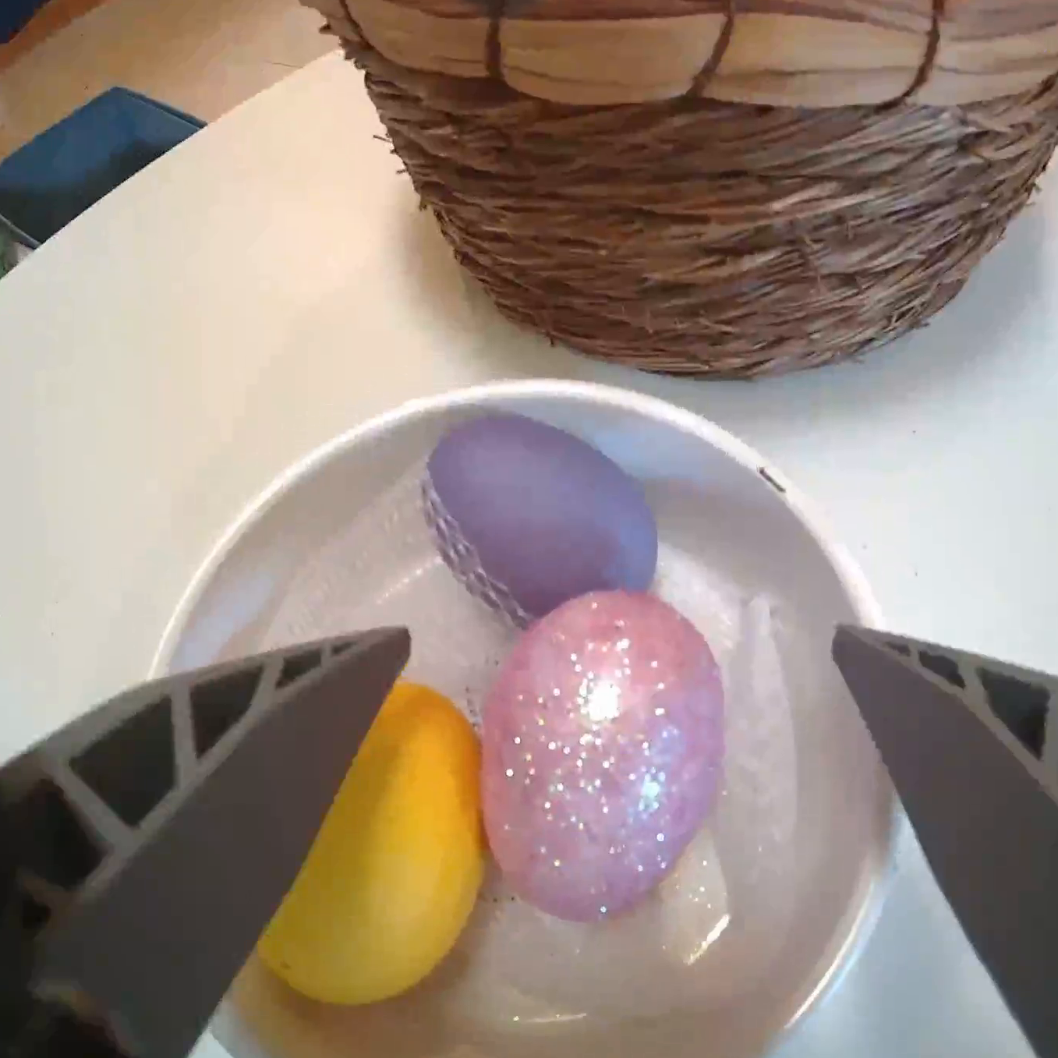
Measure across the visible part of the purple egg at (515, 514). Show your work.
Actual size ≈ 4.4 cm
Edge pixels: (434, 538), (637, 480)
Size in the image = √((637 - 434)² + (538 - 480)²) = 211 px
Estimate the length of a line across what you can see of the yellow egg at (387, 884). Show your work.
Actual size ≈ 5.1 cm
Edge pixels: (326, 1004), (471, 724)
Size in the image = √((471 - 326)² + (1004 - 724)²) = 315 px
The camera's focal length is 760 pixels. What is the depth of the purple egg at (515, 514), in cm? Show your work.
Depth = focal length × actual size / size in the image = 760 × 4.4 / 211 = 15.8 cm
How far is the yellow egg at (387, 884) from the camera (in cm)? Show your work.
Depth = focal length × actual size / size in the image = 760 × 5.1 / 315 = 12.3 cm
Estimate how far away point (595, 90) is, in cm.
14.0
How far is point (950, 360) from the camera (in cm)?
23.7
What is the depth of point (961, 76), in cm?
13.5
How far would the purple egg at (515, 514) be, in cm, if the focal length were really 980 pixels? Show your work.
Depth = focal length × actual size / size in the image = 980 × 4.4 / 211 = 20.4 cm
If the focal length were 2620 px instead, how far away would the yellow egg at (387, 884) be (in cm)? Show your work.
Depth = focal length × actual size / size in the image = 2620 × 5.1 / 315 = 42.4 cm
